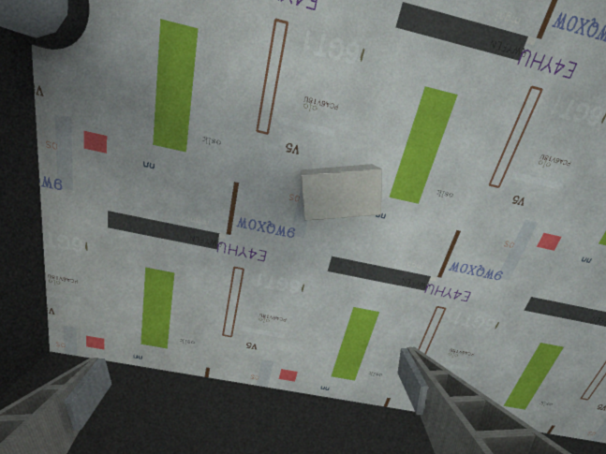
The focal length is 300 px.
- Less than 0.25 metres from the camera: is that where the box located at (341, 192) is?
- no
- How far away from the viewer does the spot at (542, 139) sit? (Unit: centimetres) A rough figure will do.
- roughly 35 centimetres
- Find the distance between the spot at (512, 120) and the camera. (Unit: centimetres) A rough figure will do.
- roughly 34 centimetres
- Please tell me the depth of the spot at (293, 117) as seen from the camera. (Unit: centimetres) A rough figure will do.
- roughly 34 centimetres
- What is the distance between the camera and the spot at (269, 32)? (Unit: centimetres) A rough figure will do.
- roughly 31 centimetres
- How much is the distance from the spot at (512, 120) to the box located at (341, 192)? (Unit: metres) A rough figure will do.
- roughly 0.21 metres
